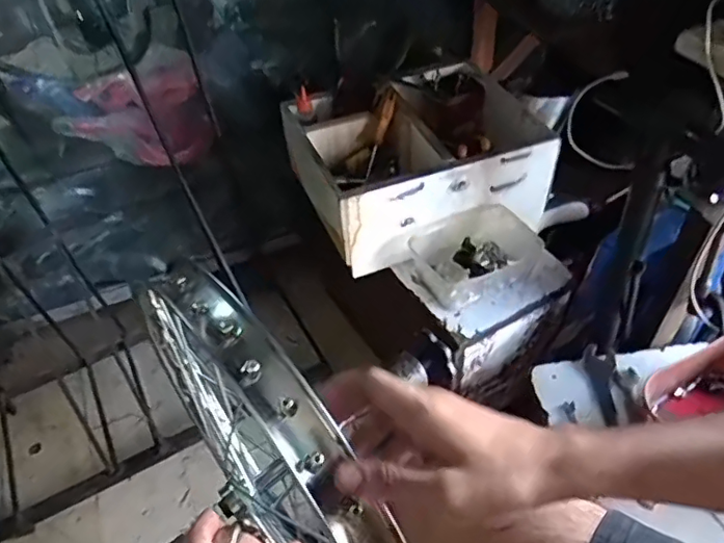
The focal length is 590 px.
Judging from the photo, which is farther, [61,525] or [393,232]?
[61,525]

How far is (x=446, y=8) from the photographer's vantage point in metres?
1.295

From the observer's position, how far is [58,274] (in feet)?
3.841

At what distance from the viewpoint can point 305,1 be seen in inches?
49.11

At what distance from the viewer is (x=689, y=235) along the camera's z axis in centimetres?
76.5

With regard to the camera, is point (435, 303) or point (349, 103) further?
point (349, 103)

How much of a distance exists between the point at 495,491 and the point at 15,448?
3.483 ft

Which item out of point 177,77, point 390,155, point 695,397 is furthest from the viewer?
point 177,77

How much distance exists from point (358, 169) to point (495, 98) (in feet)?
0.889

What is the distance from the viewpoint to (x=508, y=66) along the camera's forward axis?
1024 mm

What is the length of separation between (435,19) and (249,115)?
1.640ft

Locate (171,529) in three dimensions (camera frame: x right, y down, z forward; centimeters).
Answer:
(-32.9, 44.7, 100.4)

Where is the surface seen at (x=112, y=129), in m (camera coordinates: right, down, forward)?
(-0.464, -0.263, 1.106)

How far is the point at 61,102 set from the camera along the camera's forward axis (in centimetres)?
117.8

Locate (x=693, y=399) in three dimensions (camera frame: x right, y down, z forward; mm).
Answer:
(457, 177, 795)

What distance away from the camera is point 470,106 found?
1.037m

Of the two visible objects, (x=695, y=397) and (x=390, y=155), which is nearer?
(x=695, y=397)

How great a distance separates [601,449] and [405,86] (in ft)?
2.645

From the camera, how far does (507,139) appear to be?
3.324ft

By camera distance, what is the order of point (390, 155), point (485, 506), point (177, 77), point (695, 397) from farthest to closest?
point (177, 77) > point (390, 155) > point (695, 397) > point (485, 506)

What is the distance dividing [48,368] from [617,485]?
43.46 inches

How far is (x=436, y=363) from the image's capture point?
587 mm

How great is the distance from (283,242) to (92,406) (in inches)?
18.94
